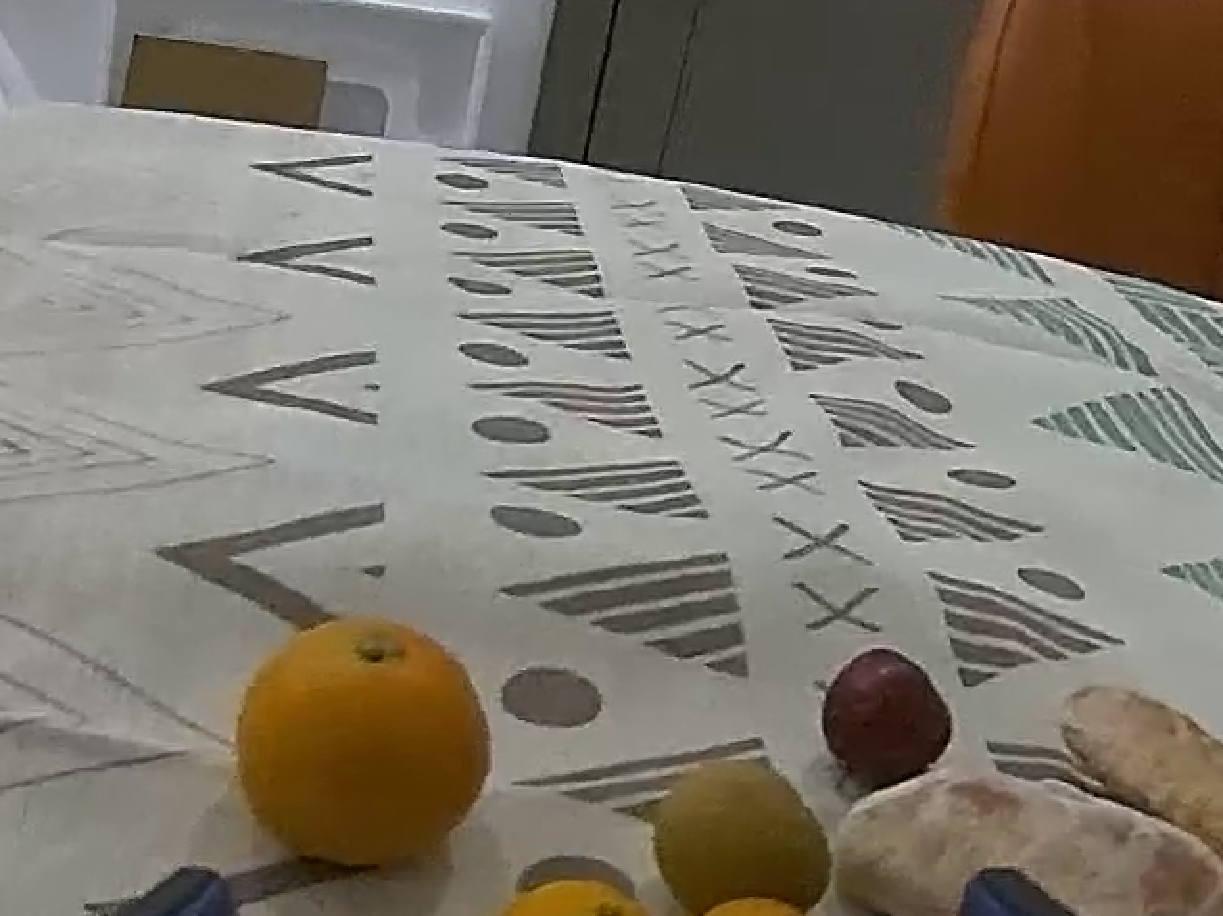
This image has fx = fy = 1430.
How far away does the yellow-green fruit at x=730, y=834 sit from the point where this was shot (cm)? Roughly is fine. 21 centimetres.
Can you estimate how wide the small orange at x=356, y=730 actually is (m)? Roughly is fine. 0.04 metres.
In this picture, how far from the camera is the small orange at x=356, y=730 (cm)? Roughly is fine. 20 centimetres.
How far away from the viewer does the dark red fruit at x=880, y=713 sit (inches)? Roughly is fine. 10 inches.
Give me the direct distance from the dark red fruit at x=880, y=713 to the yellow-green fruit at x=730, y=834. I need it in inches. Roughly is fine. 2 inches.
